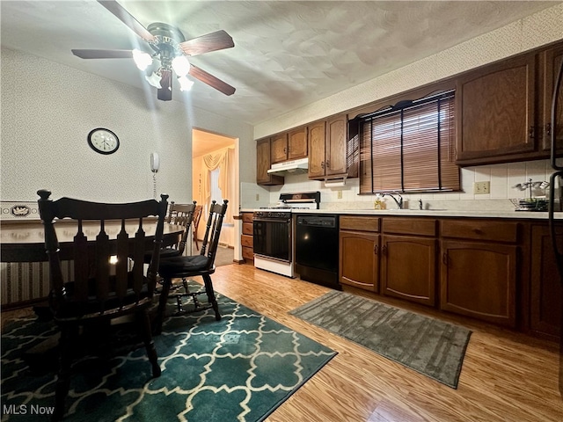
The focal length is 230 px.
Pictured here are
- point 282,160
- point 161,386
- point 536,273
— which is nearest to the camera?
point 161,386

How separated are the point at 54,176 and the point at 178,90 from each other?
171 centimetres

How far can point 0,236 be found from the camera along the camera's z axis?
4.29 ft

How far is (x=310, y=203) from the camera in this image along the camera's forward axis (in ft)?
11.7

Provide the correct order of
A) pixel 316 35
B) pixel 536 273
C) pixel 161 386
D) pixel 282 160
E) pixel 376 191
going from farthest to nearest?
pixel 282 160, pixel 376 191, pixel 316 35, pixel 536 273, pixel 161 386

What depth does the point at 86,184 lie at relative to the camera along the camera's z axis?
8.66 feet

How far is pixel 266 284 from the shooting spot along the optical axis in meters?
2.82

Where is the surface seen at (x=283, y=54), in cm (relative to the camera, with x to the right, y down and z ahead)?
(2, -153, 226)

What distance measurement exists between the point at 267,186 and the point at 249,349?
321 cm

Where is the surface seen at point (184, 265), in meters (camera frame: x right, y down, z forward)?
(-0.75, 0.43, 1.80)

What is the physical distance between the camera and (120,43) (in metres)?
2.12

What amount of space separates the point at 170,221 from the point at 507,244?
2.97 m

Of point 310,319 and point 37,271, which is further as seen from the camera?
point 37,271

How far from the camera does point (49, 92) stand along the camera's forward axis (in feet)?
7.91

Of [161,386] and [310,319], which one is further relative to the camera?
[310,319]

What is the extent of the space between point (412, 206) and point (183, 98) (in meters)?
3.30

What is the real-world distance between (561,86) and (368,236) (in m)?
1.77

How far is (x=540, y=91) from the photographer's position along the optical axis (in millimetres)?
1765

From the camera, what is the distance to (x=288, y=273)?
10.2 feet

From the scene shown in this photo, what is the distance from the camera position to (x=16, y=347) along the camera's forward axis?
59.0 inches

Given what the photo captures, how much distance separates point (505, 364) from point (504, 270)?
2.03ft

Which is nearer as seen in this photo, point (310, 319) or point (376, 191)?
point (310, 319)

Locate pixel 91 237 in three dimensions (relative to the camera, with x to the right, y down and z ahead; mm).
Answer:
(-1138, 161, 1389)
